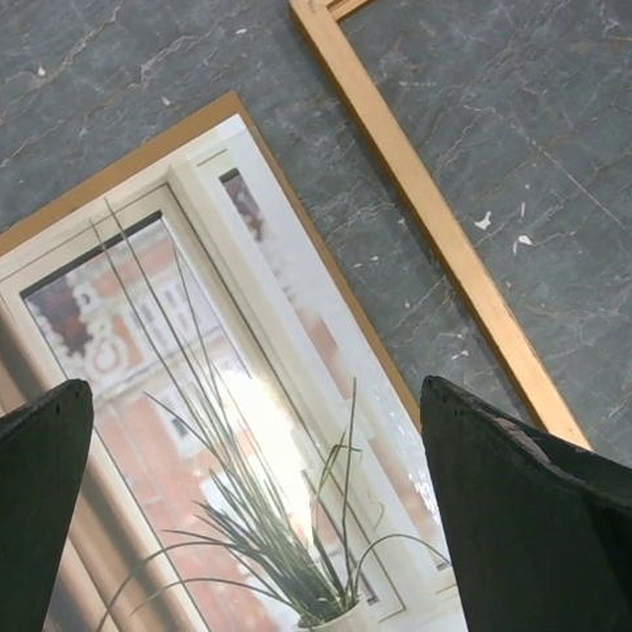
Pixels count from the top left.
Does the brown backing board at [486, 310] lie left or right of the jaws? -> Right, that's it.
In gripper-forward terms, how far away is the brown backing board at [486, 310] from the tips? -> 0.125 m more.
